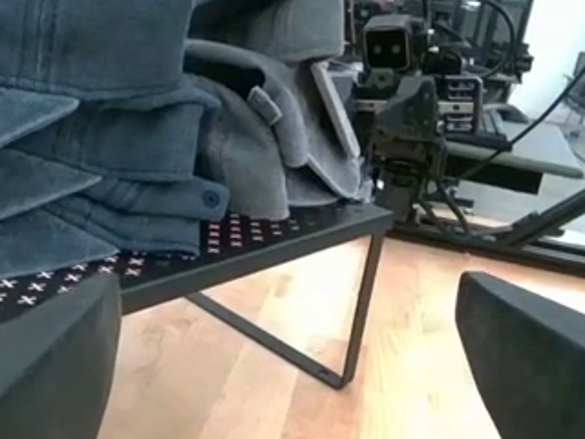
> How far is the surface at x=578, y=410 from where the picture was taken? Measure in cm.
Approx. 8.0cm
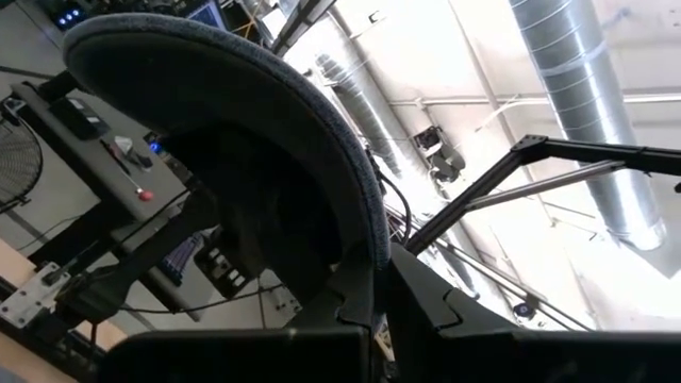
> How far is the surface at x=99, y=343 from where the picture was taken? Measure in cm.
Approx. 70.8cm
